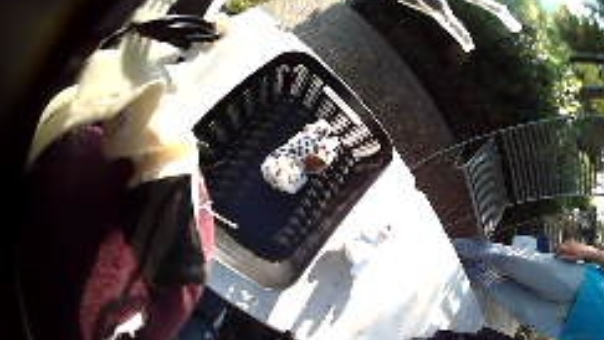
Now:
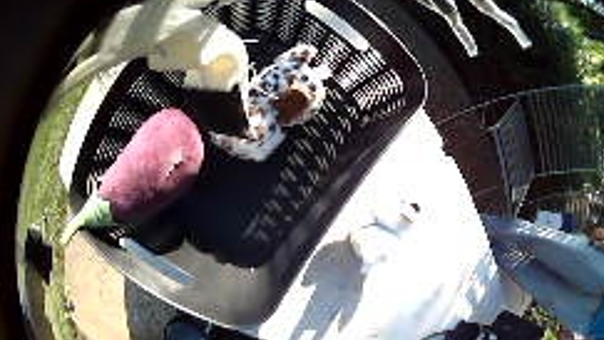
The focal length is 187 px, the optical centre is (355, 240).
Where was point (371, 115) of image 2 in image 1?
[362, 165]
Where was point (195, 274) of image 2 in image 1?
[242, 258]
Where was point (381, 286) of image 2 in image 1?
[366, 287]
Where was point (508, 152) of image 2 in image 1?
[479, 185]
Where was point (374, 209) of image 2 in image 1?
[361, 228]
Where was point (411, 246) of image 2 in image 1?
[389, 256]
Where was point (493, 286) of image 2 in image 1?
[469, 301]
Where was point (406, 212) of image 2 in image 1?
[383, 230]
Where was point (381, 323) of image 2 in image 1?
[366, 321]
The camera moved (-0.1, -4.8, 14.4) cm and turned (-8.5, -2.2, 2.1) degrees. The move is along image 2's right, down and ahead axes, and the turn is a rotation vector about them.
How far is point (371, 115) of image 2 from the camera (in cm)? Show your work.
Same point in image 1: (362, 165)
Lens distortion: too large to triangulate
Depth ≈ 26.1 cm
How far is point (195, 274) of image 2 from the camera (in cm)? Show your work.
Same point in image 1: (242, 258)
Lens distortion: too large to triangulate
Depth ≈ 18.2 cm
